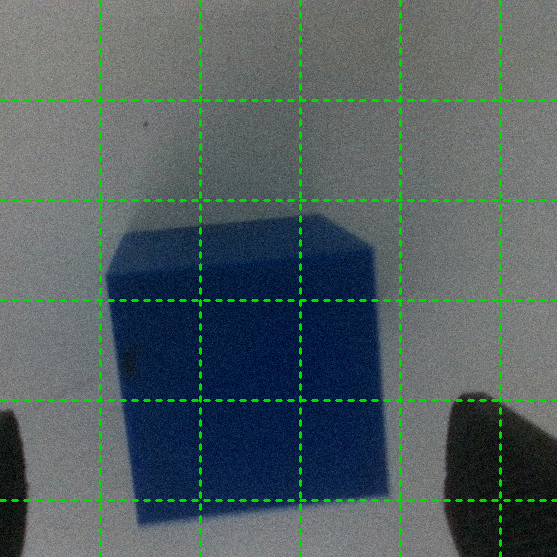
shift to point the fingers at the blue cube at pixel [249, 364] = Right 0.1 cm, up 0.7 cm.
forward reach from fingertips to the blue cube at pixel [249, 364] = 1.7 cm.
